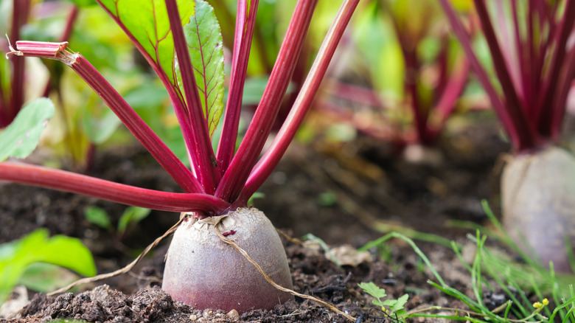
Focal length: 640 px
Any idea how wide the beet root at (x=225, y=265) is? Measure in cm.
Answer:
6.5 cm.
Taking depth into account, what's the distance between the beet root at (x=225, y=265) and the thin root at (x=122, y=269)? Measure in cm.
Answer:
6.7 cm.
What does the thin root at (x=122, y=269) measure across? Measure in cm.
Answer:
0.3 cm.
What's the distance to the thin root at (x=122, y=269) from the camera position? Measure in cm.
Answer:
36.4 cm.
